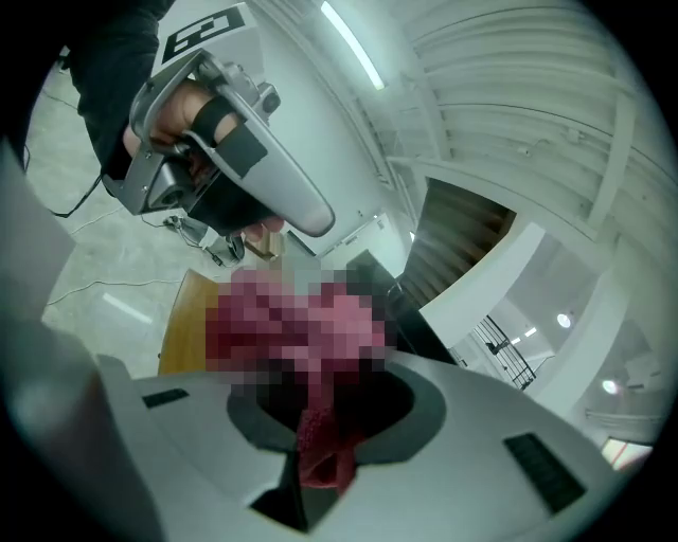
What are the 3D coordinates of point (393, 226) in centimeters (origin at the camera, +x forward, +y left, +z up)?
(399.7, -149.0, 106.1)

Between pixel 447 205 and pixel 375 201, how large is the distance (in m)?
1.791

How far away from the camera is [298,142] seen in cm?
231.2

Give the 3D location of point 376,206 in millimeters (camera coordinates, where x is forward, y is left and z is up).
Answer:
(3562, -935, 1394)

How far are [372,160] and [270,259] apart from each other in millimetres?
2628

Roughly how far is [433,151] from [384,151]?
1128 mm

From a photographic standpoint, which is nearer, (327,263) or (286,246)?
(286,246)

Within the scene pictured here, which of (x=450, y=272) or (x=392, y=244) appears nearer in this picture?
(x=450, y=272)

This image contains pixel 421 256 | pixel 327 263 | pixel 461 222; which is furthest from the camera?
pixel 327 263

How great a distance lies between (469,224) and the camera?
170.0 centimetres

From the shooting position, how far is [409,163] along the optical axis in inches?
80.73

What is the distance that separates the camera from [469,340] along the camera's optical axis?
453.6cm

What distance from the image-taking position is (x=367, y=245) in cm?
408.9

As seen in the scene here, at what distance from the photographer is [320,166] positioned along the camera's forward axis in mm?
2686

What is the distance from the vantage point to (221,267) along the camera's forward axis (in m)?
1.459

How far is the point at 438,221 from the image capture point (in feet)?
7.128

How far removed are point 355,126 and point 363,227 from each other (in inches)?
84.20
